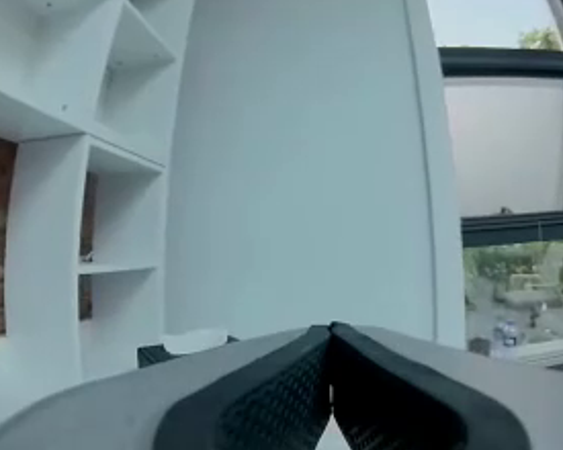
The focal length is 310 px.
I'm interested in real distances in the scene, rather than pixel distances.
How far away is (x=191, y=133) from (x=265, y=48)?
0.454m

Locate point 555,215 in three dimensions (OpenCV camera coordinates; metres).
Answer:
(1.191, 0.005, 1.062)

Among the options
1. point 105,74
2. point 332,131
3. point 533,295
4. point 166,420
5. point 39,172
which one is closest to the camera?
point 166,420

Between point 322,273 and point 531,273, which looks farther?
point 531,273

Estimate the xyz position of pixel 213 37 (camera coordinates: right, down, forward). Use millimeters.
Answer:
(-307, -787, 1164)

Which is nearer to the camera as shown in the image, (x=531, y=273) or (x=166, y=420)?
(x=166, y=420)

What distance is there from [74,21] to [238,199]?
722 mm

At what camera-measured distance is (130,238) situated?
0.795 meters

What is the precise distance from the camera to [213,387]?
7.4 centimetres

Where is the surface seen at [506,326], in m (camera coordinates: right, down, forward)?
(0.956, 0.479, 1.142)

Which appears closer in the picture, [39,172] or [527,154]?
[39,172]

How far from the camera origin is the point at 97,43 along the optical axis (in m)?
0.524

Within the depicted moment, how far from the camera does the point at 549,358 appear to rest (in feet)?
3.585

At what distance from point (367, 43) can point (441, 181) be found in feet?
1.973

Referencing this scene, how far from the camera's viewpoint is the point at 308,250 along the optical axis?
3.352ft

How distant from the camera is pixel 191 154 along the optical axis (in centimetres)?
113.7

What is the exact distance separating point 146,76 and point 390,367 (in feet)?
3.206

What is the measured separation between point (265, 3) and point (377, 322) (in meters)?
1.343

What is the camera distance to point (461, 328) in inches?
35.19

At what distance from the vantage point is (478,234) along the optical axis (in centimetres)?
113.6

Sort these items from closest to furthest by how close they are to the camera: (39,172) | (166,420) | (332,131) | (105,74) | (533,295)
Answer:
(166,420)
(39,172)
(105,74)
(332,131)
(533,295)

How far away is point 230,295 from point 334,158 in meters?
0.589

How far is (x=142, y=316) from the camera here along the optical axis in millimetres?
777
